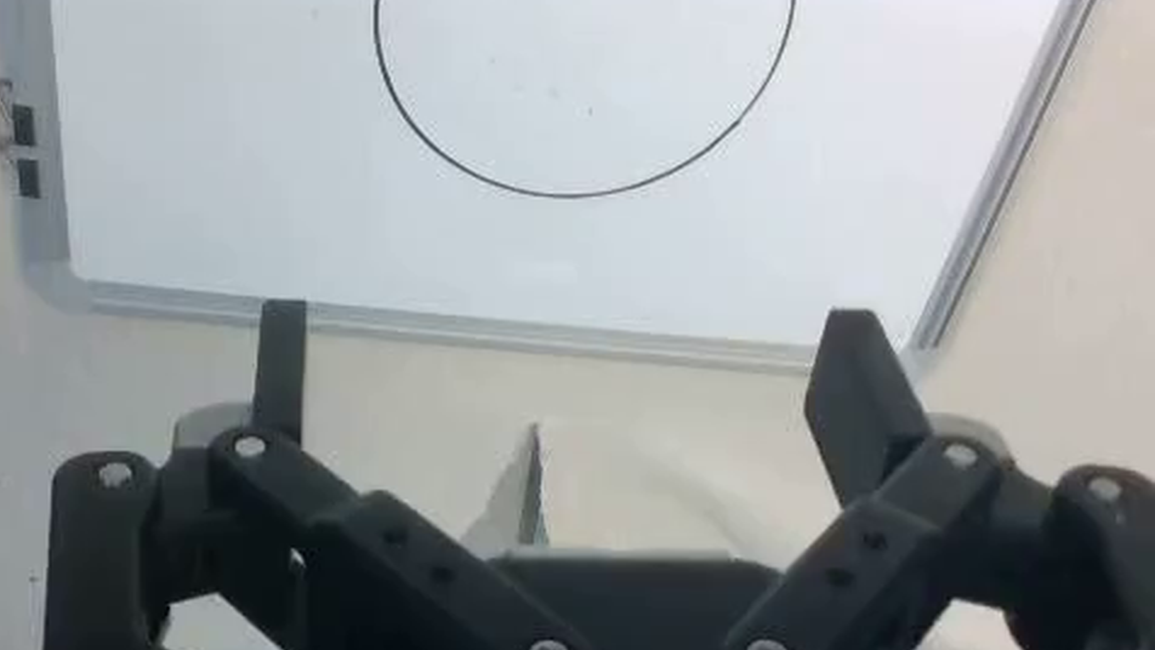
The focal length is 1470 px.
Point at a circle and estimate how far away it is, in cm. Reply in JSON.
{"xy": [585, 47], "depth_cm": 54.5}
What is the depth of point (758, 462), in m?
0.700
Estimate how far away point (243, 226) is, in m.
0.608
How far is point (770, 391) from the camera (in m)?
0.667
